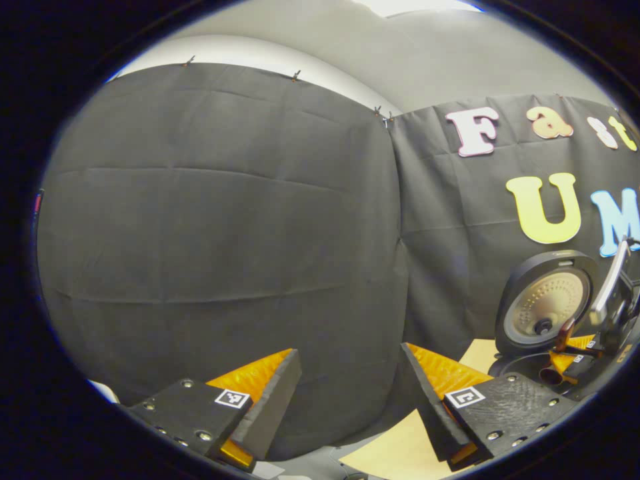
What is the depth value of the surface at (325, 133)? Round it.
Roughly 85 cm.
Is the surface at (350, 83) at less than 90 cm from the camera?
No.
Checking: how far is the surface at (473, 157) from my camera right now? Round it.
Roughly 75 cm.
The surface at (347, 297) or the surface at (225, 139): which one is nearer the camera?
The surface at (225, 139).
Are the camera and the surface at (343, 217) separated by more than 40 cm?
Yes.
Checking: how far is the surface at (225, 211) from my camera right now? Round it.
Roughly 58 cm.
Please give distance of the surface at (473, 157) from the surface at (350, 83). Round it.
Roughly 205 cm.
